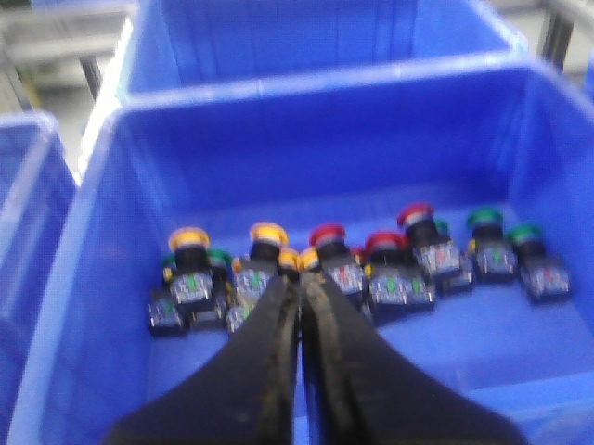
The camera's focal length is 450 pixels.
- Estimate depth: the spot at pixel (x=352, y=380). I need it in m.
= 0.069
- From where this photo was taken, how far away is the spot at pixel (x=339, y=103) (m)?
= 0.454
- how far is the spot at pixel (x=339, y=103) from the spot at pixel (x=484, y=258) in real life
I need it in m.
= 0.209
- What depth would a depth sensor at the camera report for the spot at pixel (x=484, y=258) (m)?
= 0.446
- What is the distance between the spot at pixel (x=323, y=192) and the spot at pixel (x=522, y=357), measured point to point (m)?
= 0.261
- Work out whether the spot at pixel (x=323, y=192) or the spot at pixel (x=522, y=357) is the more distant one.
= spot at pixel (x=323, y=192)
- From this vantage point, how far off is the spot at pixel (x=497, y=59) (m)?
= 0.456
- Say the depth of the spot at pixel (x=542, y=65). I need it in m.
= 0.444
